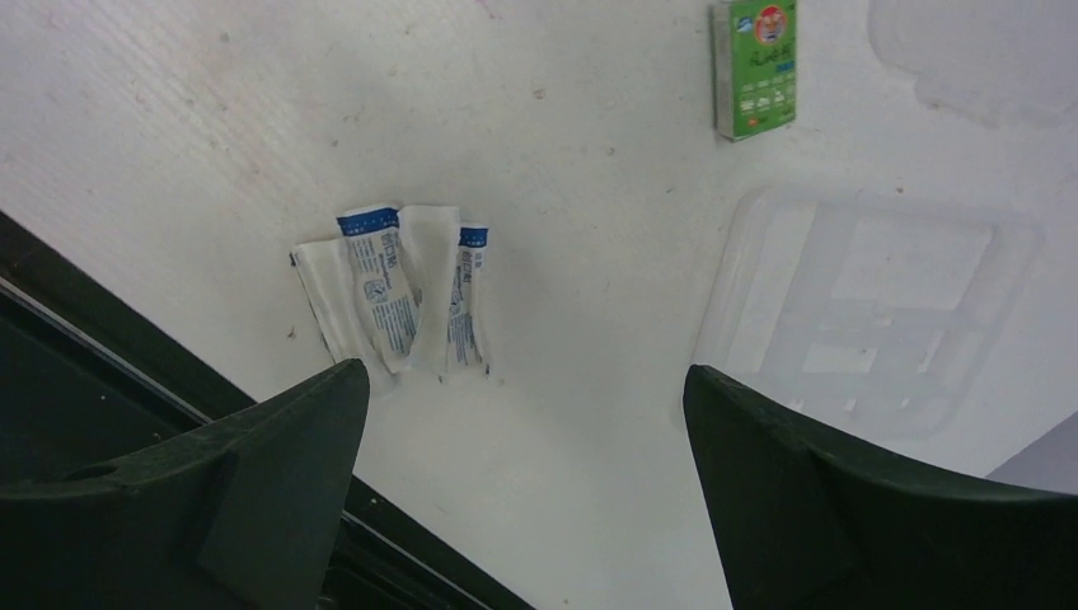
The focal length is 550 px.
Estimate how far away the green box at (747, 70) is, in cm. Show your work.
Physical size ≈ 3.5 cm
Opposite edges: (716, 70), (795, 70)
Apparent size = 795 - 716 = 79 px
Depth = focal length * physical size / apparent size = 550 * 3.5 / 79 = 24.4 cm
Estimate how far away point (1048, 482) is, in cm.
46.6
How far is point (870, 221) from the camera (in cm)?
31.5
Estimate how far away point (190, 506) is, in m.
0.071
